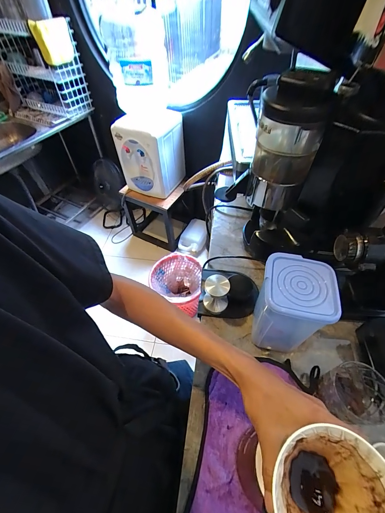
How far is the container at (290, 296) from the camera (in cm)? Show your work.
Edges: (286, 253), (286, 352)
Actual size ≈ 18.0 cm
Apparent size = 352 − 253 = 99 px
Focal length ≈ 230 px
Distance from the camera = focal length × actual size / apparent size = 230 × 18.0 / 99 = 41.8 cm
